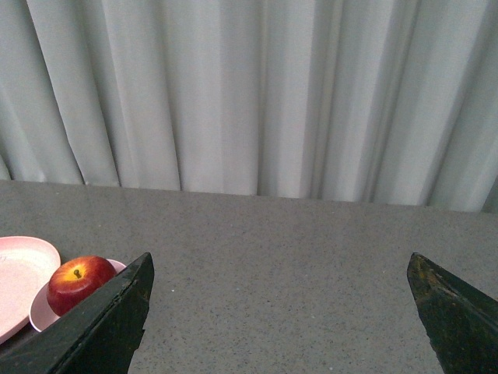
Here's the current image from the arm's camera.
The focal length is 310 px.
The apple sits 335 mm from the gripper's fingertips.
